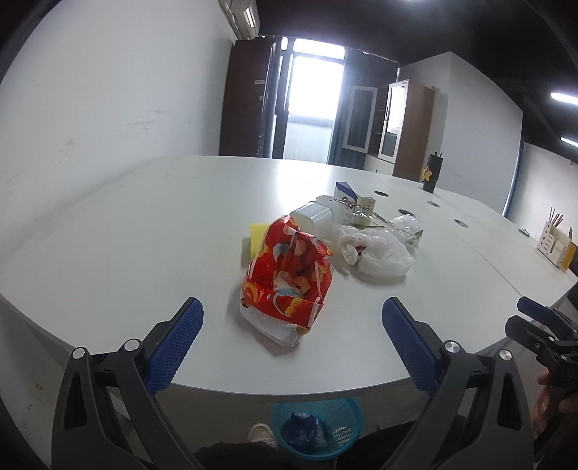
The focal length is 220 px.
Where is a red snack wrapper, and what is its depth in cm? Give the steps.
Location: (288, 278)
Edges: (270, 316), (311, 235)
Size in pixels = √((311 - 270)² + (316 - 235)²) = 91 px
Real size ≈ 9.0 cm
Distance from the camera = focal length · real size / size in pixels = 220 · 9.0 / 91 = 21.8 cm
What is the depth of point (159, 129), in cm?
94.8
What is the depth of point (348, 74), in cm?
250.3
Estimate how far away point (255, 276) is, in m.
0.219
